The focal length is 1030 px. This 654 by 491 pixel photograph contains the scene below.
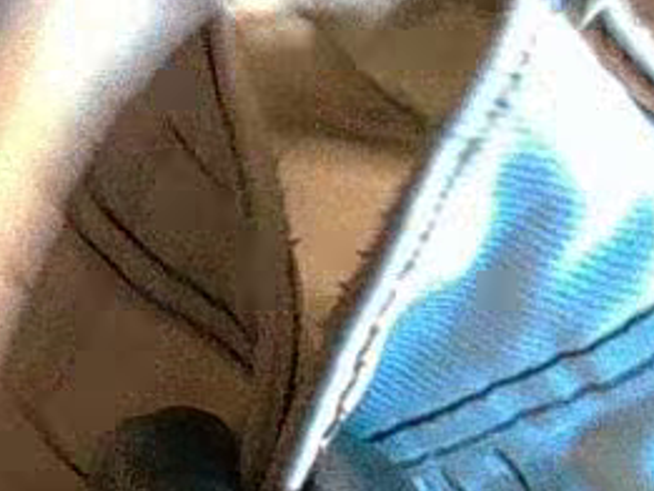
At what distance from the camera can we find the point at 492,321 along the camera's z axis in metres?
0.10

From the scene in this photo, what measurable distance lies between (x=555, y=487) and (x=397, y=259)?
4.7 centimetres

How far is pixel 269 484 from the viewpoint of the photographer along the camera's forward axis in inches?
3.04

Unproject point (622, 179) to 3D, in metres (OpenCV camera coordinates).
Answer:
(0.027, -0.006, 0.102)

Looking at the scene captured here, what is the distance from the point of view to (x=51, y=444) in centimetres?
12.9

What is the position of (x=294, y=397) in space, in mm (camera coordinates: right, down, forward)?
(-3, 12, 81)

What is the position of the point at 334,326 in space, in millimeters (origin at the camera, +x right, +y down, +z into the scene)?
(0, 6, 79)

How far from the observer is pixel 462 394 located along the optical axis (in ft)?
0.35

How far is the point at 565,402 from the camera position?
11.0cm

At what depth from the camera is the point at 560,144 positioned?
9.6 centimetres

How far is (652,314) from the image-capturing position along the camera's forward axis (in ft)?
0.36

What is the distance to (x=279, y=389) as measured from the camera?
0.08 meters

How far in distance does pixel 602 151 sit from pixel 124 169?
57 mm

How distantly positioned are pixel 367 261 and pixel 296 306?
0.035 ft

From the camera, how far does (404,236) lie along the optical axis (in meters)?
0.08

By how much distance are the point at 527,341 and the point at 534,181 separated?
0.059 feet
